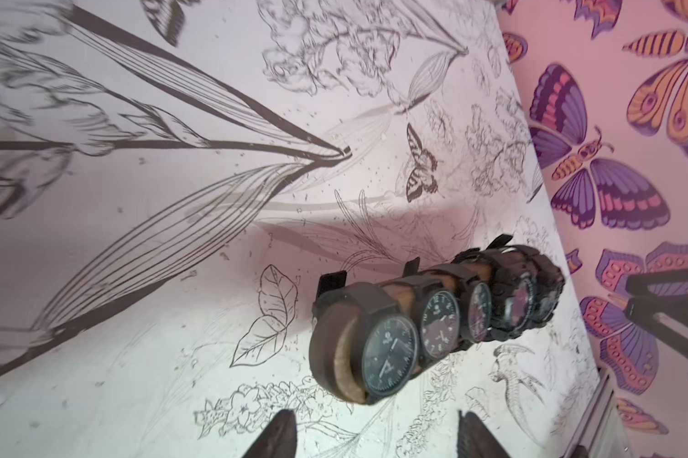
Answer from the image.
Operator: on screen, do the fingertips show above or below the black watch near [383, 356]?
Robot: below
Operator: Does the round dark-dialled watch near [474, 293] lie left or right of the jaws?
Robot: right
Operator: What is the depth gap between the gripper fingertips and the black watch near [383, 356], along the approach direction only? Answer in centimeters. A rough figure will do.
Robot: 5 centimeters
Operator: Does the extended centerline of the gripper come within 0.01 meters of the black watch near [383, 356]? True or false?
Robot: false
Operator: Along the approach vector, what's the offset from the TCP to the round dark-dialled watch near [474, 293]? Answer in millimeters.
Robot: 109 millimeters
